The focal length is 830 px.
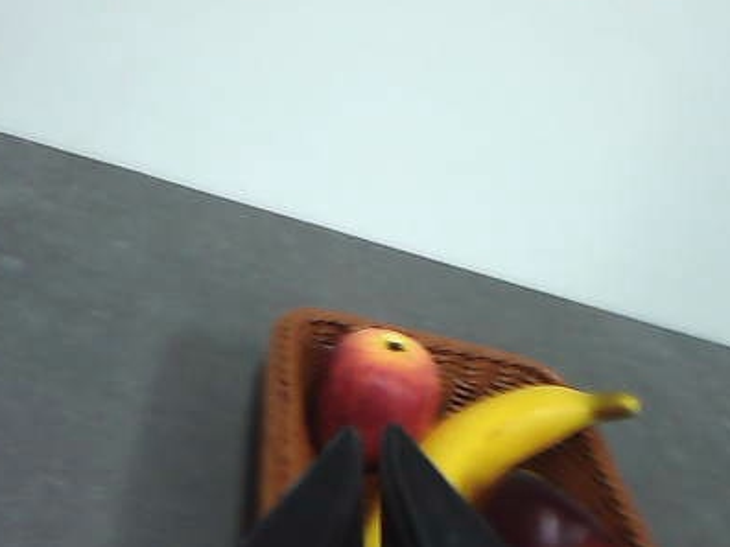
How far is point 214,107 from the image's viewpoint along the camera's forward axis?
0.719 metres

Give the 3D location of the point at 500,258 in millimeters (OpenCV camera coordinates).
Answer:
(131, -14, 805)

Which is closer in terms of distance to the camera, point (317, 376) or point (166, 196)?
point (317, 376)

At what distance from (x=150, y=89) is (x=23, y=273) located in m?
0.226

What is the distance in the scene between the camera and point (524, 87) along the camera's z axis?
724 millimetres

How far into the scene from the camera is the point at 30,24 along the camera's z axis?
26.66 inches

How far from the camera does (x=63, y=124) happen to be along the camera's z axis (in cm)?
72.0

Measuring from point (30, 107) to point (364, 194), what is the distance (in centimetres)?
29.6

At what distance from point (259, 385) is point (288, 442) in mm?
141

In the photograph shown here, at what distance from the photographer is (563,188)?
0.772m

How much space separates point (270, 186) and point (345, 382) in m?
0.346

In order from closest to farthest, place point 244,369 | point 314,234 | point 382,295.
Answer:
point 244,369
point 382,295
point 314,234

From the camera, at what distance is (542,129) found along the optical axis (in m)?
0.744

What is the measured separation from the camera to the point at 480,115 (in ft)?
2.410

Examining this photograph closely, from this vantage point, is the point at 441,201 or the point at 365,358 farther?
the point at 441,201

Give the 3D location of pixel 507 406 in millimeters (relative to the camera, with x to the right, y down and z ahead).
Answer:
(80, 75, 473)

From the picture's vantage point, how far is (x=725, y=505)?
0.587 meters

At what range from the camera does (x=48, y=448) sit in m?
0.424

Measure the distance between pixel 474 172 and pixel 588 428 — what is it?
0.329 metres

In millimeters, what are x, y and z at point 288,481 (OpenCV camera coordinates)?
(-33, 91, 368)

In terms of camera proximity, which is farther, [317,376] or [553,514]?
[317,376]

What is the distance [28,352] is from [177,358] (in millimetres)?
87

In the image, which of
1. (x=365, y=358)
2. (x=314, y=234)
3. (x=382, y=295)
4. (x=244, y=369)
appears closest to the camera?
(x=365, y=358)
